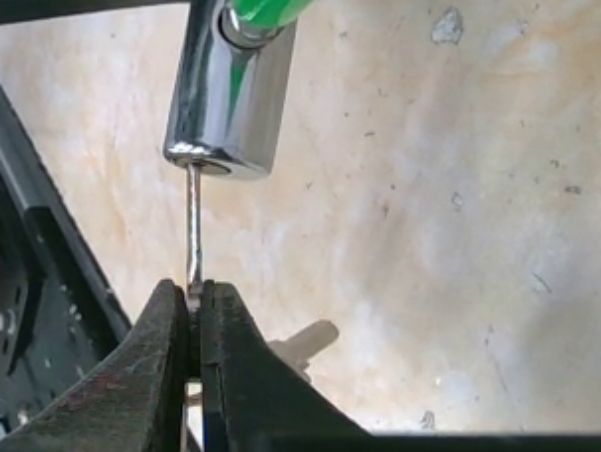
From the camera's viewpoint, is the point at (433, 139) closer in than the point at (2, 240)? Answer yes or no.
yes
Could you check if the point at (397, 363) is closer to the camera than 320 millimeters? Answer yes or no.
yes
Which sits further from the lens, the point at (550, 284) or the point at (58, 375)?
the point at (58, 375)
